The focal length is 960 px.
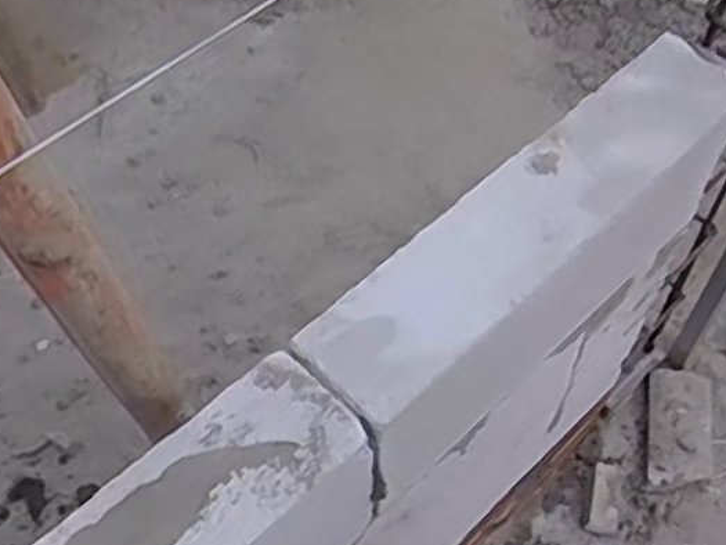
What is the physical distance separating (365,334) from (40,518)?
954mm

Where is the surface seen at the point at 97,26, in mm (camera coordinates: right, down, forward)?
(-568, -525, 2172)

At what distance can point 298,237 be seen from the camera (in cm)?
174.9

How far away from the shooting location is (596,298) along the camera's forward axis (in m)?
0.932

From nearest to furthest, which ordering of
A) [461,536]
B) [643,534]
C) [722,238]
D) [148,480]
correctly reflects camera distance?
[148,480] → [461,536] → [643,534] → [722,238]

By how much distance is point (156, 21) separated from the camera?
7.076 feet

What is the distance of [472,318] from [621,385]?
85.1 cm

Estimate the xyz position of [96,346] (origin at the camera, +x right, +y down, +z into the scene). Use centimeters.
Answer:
(-17.0, 4.8, 63.3)

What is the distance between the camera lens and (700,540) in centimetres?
141.3

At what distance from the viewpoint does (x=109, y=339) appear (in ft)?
2.051

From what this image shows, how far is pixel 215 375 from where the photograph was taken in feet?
5.262

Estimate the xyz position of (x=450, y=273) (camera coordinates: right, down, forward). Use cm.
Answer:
(6.8, 0.1, 74.7)

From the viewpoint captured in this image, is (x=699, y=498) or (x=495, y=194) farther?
(x=699, y=498)

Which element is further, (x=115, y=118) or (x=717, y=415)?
(x=115, y=118)

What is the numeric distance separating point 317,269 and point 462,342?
1054mm

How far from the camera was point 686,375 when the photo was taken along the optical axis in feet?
5.006

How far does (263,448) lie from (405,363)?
119 millimetres

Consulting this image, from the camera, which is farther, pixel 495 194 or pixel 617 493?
pixel 617 493

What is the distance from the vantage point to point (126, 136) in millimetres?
1821

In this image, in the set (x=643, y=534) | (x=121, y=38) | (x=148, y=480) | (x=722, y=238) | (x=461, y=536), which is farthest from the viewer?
(x=121, y=38)

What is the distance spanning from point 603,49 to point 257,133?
2.367 ft

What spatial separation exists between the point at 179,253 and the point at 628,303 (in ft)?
3.176

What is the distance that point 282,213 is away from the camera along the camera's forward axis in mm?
1757
